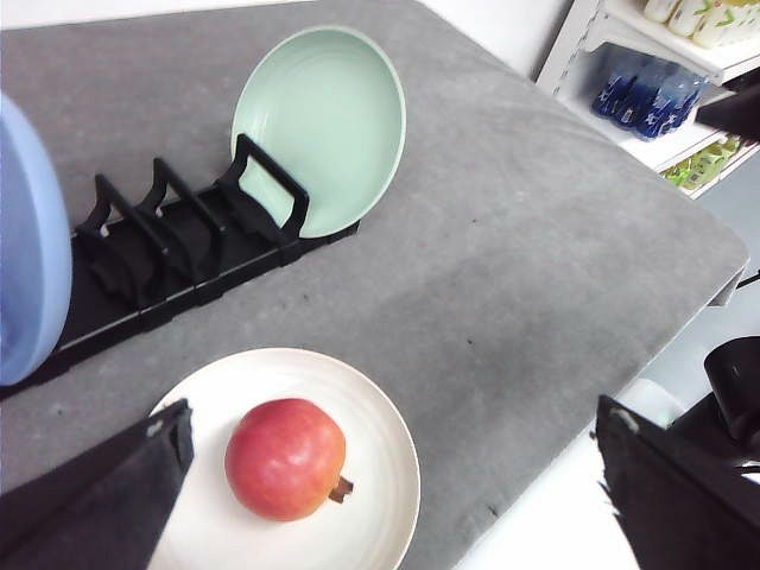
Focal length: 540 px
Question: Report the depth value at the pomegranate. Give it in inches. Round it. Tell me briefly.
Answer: Depth: 13 inches.

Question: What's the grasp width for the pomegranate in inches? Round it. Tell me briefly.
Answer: Maybe 3 inches.

